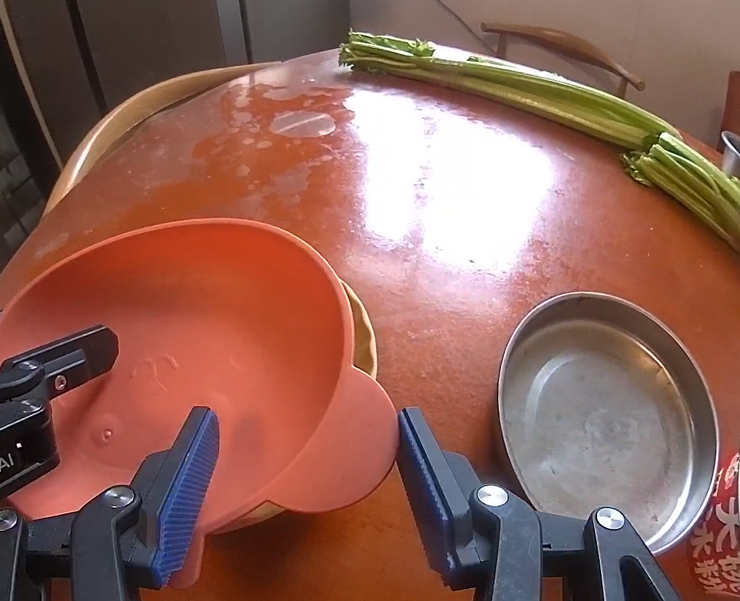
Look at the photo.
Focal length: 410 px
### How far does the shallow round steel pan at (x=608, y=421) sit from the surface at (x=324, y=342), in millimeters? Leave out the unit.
150

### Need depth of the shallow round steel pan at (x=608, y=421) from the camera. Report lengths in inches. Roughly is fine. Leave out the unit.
7

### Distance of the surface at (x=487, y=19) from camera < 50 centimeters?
No.

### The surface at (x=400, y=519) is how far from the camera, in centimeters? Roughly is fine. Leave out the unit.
15

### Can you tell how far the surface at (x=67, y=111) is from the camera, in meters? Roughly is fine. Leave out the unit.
0.93

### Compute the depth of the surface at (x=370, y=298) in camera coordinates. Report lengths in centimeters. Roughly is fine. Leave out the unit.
22

